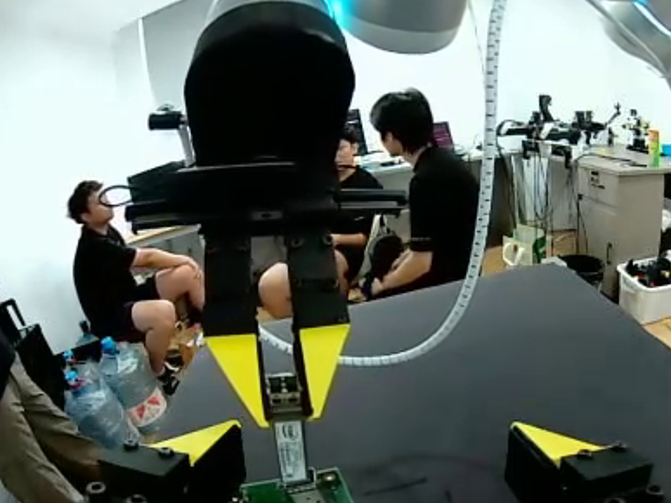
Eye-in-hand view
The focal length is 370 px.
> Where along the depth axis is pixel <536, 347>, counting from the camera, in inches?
~16.0 inches.
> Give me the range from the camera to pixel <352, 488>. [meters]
~0.288 meters.
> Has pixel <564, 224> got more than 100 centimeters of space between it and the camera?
Yes.
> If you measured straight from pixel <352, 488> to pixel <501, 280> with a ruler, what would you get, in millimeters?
~455 millimeters.
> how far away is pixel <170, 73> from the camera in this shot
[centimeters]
~253.3 centimeters.
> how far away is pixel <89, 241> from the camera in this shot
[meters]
~1.516 meters.
